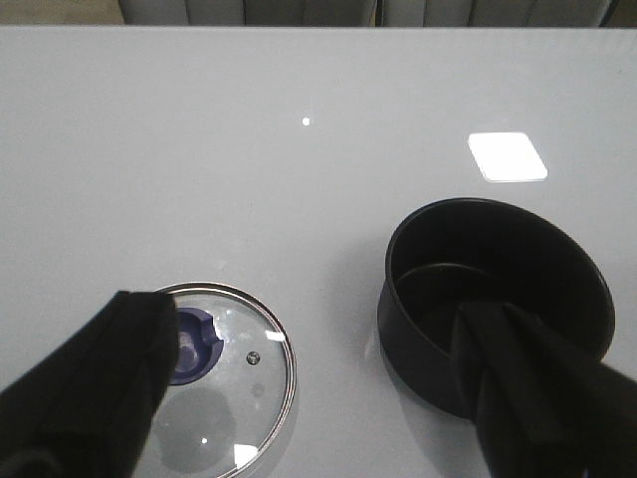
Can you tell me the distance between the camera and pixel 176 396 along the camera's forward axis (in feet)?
1.263

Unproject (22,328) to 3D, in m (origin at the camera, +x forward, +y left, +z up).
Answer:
(0.414, 0.249, -0.093)

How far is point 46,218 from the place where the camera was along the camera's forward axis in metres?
0.494

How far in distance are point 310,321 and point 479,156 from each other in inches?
12.60

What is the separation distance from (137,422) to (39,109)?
63.8 centimetres

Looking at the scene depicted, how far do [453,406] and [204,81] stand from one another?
1.702 ft

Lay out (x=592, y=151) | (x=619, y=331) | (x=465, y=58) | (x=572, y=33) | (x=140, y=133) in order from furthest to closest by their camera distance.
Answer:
(x=572, y=33) > (x=465, y=58) > (x=592, y=151) > (x=140, y=133) > (x=619, y=331)

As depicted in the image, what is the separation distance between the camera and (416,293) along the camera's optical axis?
0.460 m

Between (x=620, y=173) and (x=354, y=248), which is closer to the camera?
(x=354, y=248)

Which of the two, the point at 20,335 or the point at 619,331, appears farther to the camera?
the point at 619,331

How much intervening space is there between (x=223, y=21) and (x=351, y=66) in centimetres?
41.4

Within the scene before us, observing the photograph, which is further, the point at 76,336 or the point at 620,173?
the point at 620,173

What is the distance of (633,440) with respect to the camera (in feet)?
0.216

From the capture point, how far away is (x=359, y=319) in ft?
1.449

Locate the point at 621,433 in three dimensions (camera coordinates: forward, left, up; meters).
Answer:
(0.067, -0.041, -0.030)

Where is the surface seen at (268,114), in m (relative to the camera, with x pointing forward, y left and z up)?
(0.638, 0.067, 0.134)

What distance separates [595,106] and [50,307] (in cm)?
73.0

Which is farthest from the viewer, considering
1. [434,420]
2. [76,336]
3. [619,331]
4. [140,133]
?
[140,133]

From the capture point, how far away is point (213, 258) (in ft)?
1.564

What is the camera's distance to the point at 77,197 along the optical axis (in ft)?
1.692

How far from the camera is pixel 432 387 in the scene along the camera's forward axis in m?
0.373

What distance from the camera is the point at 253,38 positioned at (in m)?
0.761

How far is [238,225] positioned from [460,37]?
0.535 m
